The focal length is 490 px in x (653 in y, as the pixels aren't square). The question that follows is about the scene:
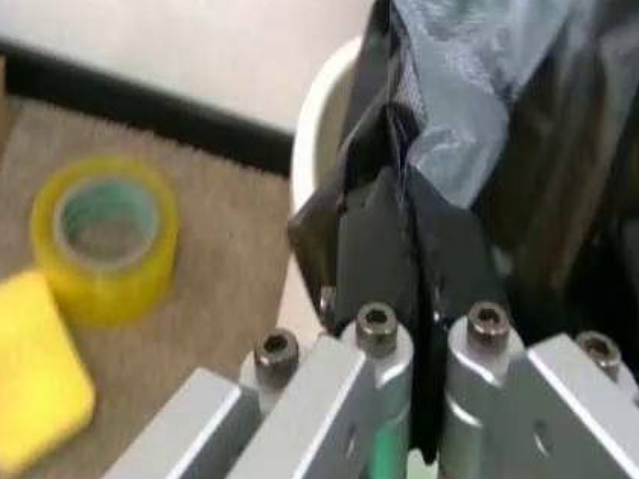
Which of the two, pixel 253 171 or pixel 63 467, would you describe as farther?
pixel 253 171

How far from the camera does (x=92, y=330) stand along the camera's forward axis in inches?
17.90

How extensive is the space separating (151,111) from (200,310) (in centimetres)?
18.6

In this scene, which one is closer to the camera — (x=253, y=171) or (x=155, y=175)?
(x=155, y=175)

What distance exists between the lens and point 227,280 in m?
0.517

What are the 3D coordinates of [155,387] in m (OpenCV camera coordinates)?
(-0.140, 0.095, 0.446)

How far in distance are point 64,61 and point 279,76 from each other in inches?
8.86

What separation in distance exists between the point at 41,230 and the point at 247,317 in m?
0.188

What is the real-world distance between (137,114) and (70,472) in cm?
28.7

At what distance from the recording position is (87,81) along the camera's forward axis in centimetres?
53.8

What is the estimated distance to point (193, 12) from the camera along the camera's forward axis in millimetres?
491

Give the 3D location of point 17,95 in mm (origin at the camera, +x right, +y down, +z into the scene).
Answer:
(-324, -118, 549)

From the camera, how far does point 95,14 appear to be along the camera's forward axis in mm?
498

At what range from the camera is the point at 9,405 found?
385 mm

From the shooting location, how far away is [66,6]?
49.3 cm

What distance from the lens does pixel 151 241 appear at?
1.533ft

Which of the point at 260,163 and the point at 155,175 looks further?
the point at 260,163

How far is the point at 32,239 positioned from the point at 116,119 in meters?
0.165

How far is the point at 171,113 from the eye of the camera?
55.7 cm

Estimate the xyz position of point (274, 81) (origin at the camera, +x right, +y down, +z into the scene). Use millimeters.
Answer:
(-47, -130, 536)

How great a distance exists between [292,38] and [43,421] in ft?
1.087
